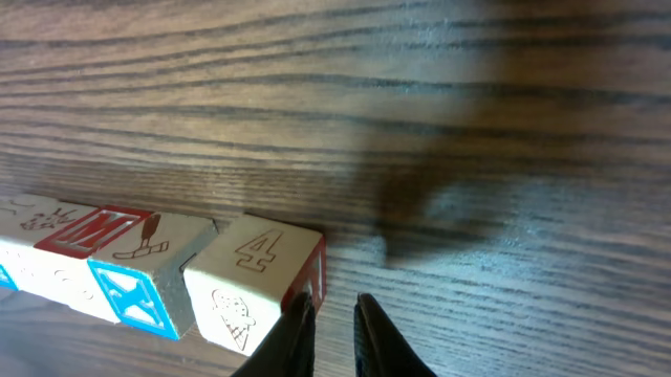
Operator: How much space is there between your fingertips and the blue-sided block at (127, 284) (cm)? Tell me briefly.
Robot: Approximately 6.6 cm.
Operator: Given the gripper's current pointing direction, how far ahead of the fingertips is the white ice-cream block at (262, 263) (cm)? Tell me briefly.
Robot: Approx. 0.6 cm.
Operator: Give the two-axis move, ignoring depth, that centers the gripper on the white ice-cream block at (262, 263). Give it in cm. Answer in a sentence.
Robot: Adjust 1.9 cm to the left and 1.2 cm up.
